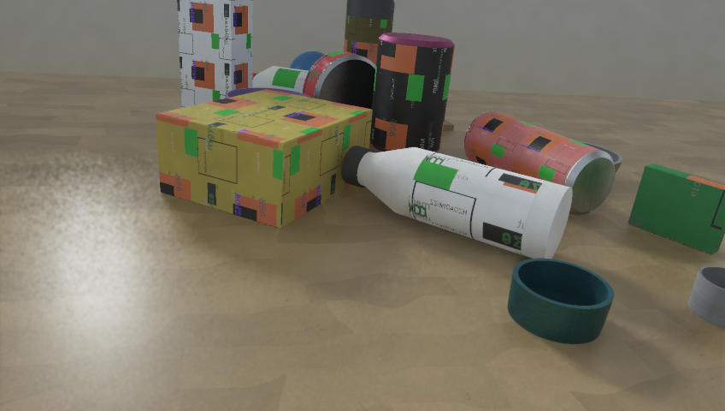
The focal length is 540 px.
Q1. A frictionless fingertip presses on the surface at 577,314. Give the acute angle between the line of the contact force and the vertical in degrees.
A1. 88

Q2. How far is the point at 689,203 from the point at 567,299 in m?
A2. 0.154

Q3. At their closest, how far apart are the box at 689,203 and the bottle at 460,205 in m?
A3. 0.088

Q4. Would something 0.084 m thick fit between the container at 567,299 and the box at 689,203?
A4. yes

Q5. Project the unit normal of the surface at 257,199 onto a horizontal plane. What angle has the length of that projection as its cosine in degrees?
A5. 0

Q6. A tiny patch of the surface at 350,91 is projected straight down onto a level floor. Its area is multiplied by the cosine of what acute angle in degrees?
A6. 90

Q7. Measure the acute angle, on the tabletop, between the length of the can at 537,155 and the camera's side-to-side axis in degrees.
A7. 64

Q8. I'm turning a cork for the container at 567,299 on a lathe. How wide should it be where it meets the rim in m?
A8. 0.045

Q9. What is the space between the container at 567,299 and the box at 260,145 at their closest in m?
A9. 0.151

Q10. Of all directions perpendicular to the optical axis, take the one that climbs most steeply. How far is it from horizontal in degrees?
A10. 67

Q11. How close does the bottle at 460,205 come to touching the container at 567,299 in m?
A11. 0.020

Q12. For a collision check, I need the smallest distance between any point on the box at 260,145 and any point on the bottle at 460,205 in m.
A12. 0.006

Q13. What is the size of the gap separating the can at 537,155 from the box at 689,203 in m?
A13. 0.020

